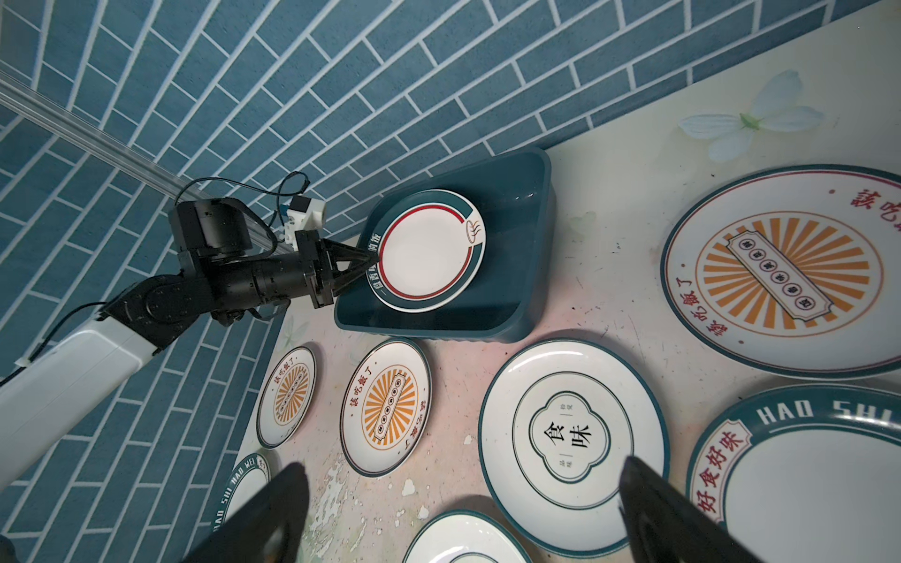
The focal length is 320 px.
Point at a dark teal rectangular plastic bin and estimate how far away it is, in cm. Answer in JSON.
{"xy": [495, 311], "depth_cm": 42.5}
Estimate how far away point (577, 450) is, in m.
0.311
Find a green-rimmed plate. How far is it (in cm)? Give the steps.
Pixel: (427, 239)
Edges: (423, 311), (429, 190)
Span in pixels = √((429 - 423)² + (311 - 190)²) = 121 px
True span ≈ 18.4 cm
Depth = focal length × true span / span in pixels = 320 × 18.4 / 121 = 48.7 cm
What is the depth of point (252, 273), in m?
0.373
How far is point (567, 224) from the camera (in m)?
0.421
